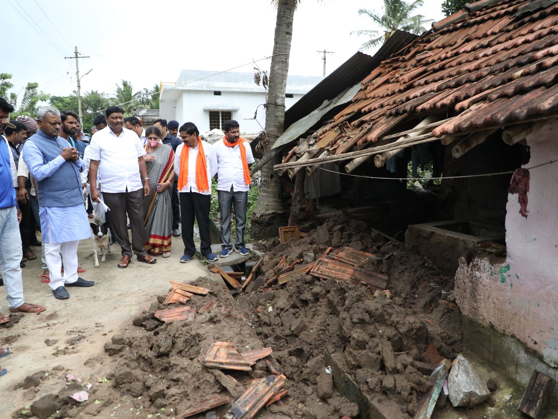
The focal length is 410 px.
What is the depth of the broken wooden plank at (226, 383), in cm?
335.2
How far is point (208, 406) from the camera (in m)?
3.131
